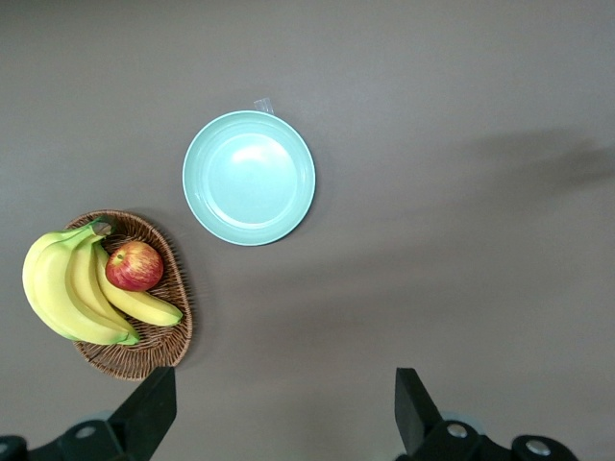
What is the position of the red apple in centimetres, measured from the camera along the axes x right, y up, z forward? (-25.2, -4.9, 52.8)
